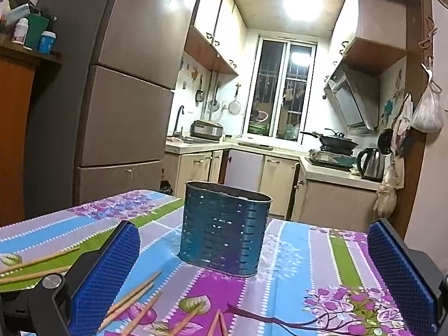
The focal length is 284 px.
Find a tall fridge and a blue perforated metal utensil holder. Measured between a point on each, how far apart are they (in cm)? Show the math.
Tall fridge: at (124, 65), depth ≈ 94.3 cm
Blue perforated metal utensil holder: at (225, 235), depth ≈ 44.5 cm
Gap in the image plane ≈ 60.2 cm
Depth gap = 94.3 − 44.5 = 49.8 cm
Distance = √(gap in the image plane² + depth gap²) = √(60.2² + 49.8²) = 78.1 cm
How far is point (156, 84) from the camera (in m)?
1.178
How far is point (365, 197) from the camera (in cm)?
157.7
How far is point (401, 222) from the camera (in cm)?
131.3
